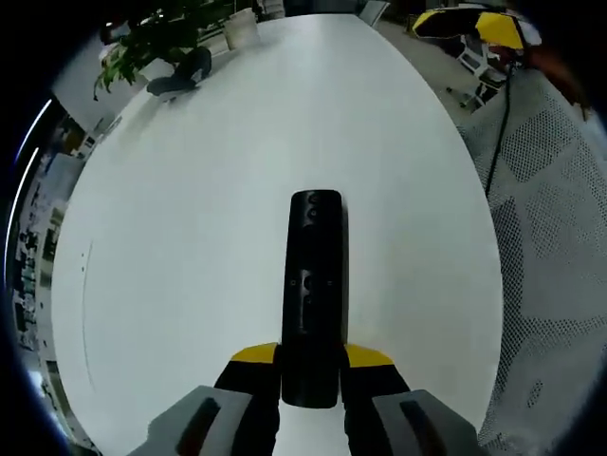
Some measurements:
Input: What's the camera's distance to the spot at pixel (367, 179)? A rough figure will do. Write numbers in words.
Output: sixteen centimetres
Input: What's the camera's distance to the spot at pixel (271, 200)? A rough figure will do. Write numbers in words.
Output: sixteen centimetres
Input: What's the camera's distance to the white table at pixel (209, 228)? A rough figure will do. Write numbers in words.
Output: sixteen centimetres
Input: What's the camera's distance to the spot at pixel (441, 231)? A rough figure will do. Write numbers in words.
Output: fourteen centimetres
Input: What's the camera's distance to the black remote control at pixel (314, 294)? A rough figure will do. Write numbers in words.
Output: twelve centimetres
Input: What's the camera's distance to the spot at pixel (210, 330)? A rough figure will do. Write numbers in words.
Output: fourteen centimetres
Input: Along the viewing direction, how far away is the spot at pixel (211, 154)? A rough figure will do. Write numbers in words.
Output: nineteen centimetres
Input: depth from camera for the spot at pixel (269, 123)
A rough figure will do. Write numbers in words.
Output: nineteen centimetres
